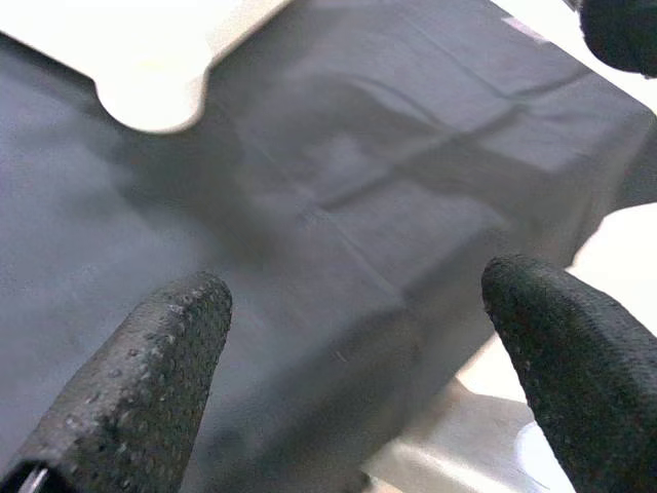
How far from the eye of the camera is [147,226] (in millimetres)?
236

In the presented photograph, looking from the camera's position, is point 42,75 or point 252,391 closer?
point 252,391

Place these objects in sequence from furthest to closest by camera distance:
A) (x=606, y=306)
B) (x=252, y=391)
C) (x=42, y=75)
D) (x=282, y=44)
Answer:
(x=282, y=44) > (x=42, y=75) > (x=252, y=391) > (x=606, y=306)

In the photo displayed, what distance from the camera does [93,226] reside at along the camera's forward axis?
227mm

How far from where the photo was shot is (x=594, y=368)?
0.218 ft

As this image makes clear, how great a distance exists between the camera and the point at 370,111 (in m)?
0.346

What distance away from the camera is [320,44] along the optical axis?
373mm

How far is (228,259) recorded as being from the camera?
24.0 cm

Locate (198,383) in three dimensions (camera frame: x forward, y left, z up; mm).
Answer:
(81, 26, -26)

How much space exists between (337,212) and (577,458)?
22.4cm

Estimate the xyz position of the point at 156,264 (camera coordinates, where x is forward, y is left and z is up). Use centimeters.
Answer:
(22.8, 9.6, -0.9)

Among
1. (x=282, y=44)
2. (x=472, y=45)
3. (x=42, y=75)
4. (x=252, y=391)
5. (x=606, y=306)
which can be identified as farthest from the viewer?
(x=472, y=45)

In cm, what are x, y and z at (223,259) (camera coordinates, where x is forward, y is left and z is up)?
(23.9, 6.3, -0.7)

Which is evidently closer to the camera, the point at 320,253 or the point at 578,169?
the point at 320,253

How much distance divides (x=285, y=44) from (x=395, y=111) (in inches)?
4.35

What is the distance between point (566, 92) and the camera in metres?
0.447

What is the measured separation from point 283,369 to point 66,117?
201 mm

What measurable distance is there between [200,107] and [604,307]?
0.282 metres

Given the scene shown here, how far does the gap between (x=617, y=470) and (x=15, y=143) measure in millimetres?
296

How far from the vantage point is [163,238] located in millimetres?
236

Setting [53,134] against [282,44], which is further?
[282,44]

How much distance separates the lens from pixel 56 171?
235mm
